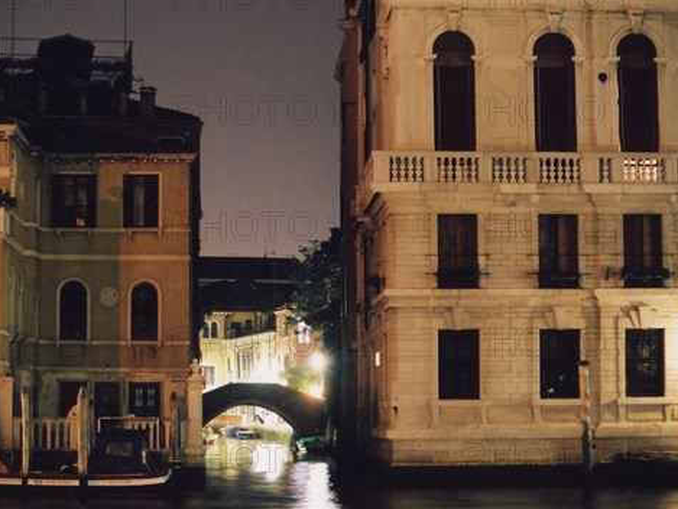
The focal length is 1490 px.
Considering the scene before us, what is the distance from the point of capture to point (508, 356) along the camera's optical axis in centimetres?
3603

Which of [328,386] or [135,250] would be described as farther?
[328,386]

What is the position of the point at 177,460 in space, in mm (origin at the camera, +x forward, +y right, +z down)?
(35873, -3904, 4967)

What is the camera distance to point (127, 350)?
4298 cm

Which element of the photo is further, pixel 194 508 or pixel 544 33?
pixel 544 33

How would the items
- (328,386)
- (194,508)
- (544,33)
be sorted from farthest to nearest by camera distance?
(328,386)
(544,33)
(194,508)

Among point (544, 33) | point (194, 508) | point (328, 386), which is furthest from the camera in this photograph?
point (328, 386)

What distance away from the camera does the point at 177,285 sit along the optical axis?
4330cm

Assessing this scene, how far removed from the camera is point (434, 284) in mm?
36040

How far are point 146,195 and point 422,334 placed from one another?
452 inches

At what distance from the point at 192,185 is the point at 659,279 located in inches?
759

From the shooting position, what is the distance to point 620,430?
36153mm

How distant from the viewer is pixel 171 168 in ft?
143

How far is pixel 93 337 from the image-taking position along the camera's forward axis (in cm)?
4306

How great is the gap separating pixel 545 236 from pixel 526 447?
17.0 ft

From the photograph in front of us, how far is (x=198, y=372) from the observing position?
1573 inches

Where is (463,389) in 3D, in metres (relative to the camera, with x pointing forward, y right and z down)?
(36.13, 3.01, 3.27)

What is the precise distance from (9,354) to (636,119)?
57.8ft

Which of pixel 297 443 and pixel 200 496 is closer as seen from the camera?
pixel 200 496

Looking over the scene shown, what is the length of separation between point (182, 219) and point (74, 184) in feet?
11.0

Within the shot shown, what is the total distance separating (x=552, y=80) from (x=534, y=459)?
9.35 metres

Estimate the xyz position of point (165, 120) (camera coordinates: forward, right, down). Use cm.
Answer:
(4969, -579, -446)

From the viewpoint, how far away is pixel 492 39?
121ft
